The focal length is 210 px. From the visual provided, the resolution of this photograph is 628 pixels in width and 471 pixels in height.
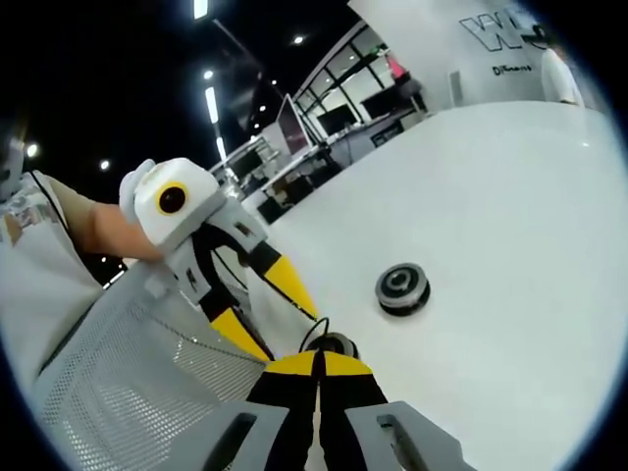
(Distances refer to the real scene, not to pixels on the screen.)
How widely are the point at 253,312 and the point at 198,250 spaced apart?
13.8 cm

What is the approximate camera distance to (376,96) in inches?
93.53

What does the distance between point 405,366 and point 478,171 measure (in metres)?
0.29

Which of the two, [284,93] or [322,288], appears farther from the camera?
[284,93]

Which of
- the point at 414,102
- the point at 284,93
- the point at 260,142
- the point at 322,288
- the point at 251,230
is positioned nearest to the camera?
the point at 251,230

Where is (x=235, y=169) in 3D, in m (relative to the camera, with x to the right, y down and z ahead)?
(-1.414, -1.401, 3.265)

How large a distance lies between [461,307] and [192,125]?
12.672ft

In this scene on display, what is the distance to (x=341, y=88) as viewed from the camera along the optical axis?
2934 mm

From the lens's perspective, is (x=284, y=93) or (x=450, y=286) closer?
(x=450, y=286)

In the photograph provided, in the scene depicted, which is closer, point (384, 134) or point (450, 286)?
point (450, 286)

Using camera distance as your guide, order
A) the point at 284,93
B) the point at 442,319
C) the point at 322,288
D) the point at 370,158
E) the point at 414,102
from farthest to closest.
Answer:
the point at 414,102 > the point at 284,93 > the point at 370,158 > the point at 322,288 > the point at 442,319

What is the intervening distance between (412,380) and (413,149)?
53.6 cm

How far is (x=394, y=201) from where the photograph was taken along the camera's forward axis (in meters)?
0.29

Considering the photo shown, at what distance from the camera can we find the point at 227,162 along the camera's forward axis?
4.01m

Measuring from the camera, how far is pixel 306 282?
10.19 inches

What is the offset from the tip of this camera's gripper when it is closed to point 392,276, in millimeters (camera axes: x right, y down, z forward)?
(56, -40, 31)

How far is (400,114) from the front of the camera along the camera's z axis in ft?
5.59

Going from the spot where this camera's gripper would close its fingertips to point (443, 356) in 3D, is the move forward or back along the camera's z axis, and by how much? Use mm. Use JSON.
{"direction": "back", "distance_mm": 25}

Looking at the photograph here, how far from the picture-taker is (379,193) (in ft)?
1.15

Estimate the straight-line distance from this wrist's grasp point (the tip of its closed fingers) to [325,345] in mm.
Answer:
18

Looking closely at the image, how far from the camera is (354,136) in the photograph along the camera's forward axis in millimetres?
1841

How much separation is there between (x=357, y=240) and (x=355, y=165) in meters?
0.46

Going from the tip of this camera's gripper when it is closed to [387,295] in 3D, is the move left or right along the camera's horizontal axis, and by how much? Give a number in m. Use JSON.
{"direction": "right", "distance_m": 0.049}

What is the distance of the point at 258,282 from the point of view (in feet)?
1.11

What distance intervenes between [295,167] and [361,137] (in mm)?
1485

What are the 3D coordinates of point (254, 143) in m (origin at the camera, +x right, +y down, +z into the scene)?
(-1.381, -2.351, 4.067)

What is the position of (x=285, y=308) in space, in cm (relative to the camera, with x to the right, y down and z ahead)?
(-3.7, 7.1, 23.9)
